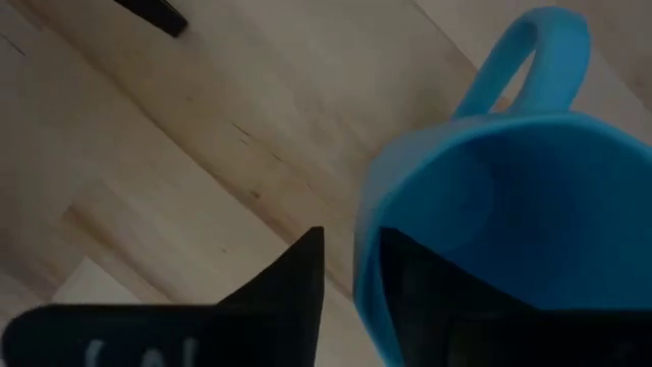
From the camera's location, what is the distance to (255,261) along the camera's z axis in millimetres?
199

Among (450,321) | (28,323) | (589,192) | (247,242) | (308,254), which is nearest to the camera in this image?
(28,323)

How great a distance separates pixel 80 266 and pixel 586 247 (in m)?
0.262

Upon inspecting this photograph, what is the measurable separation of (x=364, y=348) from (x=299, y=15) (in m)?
0.197

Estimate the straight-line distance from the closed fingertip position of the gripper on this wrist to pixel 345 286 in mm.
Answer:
98

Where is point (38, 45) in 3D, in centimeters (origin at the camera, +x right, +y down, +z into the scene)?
(-16.0, -7.9, 18.0)

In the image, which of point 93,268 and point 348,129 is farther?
point 93,268

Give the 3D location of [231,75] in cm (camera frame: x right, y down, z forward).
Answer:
(-5.3, -6.1, 17.9)

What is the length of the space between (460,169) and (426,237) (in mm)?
37

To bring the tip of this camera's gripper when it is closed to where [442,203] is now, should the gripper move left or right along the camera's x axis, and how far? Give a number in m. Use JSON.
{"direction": "right", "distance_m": 0.046}

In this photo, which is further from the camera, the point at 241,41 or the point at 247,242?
the point at 247,242

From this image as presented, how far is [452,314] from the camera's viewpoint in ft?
0.194

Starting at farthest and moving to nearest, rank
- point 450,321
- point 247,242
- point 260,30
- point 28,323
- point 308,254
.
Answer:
point 247,242, point 260,30, point 308,254, point 450,321, point 28,323

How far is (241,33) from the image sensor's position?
0.174 meters

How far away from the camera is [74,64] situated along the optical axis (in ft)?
0.595

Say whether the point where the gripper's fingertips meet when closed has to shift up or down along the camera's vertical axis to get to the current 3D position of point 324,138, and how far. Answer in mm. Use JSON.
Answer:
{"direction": "up", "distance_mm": 46}

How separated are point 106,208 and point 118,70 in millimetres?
81

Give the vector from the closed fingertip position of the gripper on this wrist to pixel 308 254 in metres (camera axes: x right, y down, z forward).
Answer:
(-0.015, -0.003, -0.028)

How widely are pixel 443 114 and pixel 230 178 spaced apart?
124 mm

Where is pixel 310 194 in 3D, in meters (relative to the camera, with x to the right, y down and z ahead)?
(-0.011, 0.004, 0.189)

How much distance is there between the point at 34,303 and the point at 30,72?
0.144 meters

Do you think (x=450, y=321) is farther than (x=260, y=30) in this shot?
No

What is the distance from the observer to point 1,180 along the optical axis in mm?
196

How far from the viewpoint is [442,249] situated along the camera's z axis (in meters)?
0.163

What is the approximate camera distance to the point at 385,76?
0.175 m

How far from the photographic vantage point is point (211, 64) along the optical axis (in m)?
0.178

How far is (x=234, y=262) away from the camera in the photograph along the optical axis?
0.199 metres
